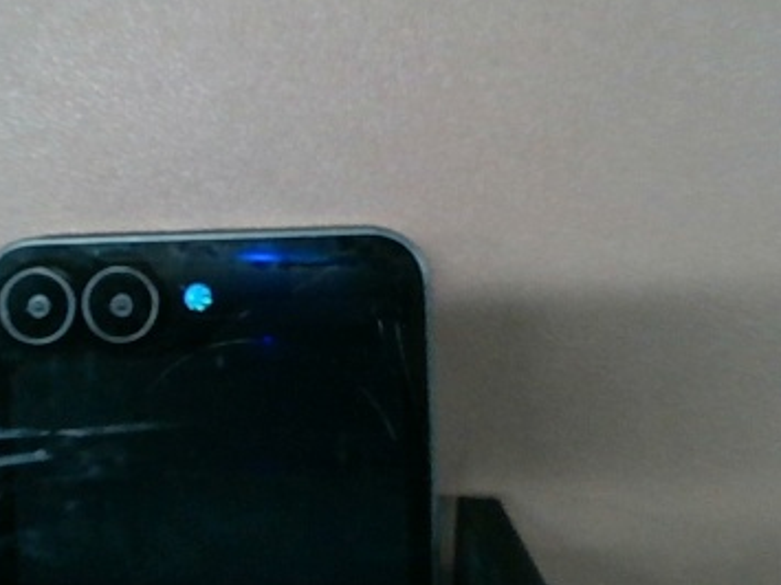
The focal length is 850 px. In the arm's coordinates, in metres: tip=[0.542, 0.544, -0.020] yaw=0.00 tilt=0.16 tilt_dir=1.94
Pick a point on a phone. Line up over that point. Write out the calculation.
Phone: pixel (207, 401)
Spot straight below the gripper: (213, 517)
Error right in the picture ~ 0.003 m
Error up in the picture ~ 0.028 m
Picture right, in the arm's axes = (cos(yaw), sin(yaw)) = (cos(0.00), sin(0.00)) = (1.000, 0.000)
Picture up, in the arm's axes = (-sin(yaw), cos(yaw)) = (0.000, 1.000)
Move = error right * picture right + error up * picture up = 0.003 * (1.000, 0.000) + 0.028 * (0.000, 1.000) = (0.003, 0.028) m
New position = tip + move = (0.542, 0.544) + (0.003, 0.028) = (0.545, 0.572) m
Length of the move = sqrt(0.003**2 + 0.028**2) = 0.028 m
Lined up before the move (within 0.02 m)? 0.028 >= 0.02, so no
